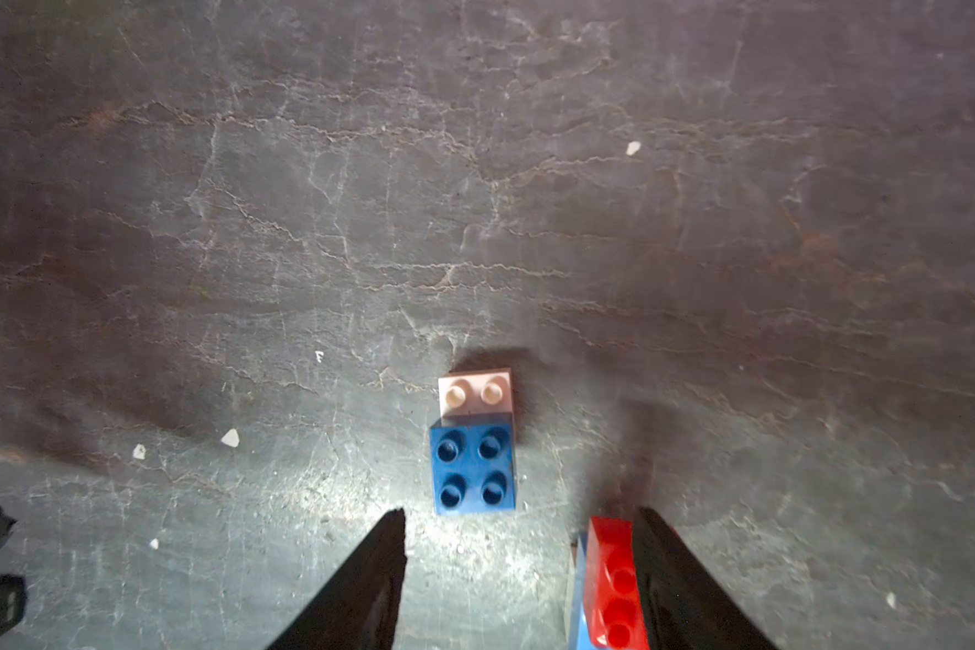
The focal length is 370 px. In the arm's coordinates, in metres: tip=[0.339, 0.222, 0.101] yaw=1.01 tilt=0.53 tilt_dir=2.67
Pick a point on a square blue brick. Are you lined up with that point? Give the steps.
Square blue brick: at (470, 442)
Spot straight below the gripper: (525, 446)
Offset right in the image ≈ -0.019 m
Offset up in the image ≈ 0.010 m
Image right, in the arm's axes = (cos(yaw), sin(yaw)) = (cos(1.01), sin(1.01)) = (0.532, 0.847)
Image up, in the arm's axes = (-sin(yaw), cos(yaw)) = (-0.847, 0.532)
Move = offset right · image right + offset up · image up = -0.019 · (0.532, 0.847) + 0.010 · (-0.847, 0.532) = (-0.019, -0.011) m
Goal = tip + move = (0.339, 0.222) + (-0.019, -0.011) = (0.320, 0.211) m
Length of the move = √((-0.019)² + (-0.011)²) = 0.022 m
Lined up (within 0.02 m)? 0.022 ≥ 0.02, so no
